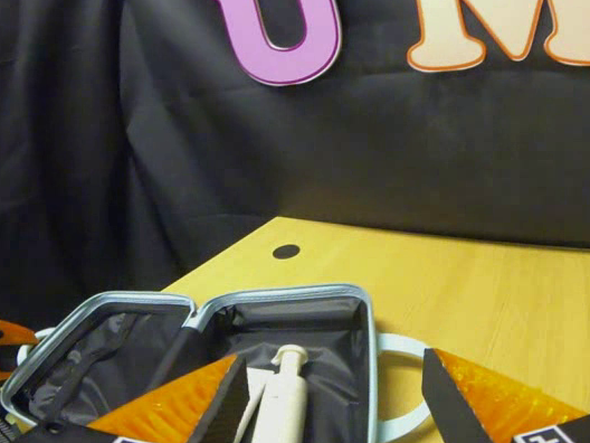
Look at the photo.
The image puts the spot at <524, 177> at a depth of 486 millimetres.
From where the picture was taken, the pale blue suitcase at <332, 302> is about 459 millimetres away.
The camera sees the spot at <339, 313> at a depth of 454 millimetres.
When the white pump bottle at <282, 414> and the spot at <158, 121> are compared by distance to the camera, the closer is the white pump bottle at <282, 414>.
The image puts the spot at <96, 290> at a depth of 914 millimetres.
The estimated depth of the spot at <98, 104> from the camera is 832 millimetres.
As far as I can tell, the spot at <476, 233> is 590 millimetres from the camera.
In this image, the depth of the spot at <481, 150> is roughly 506 millimetres.
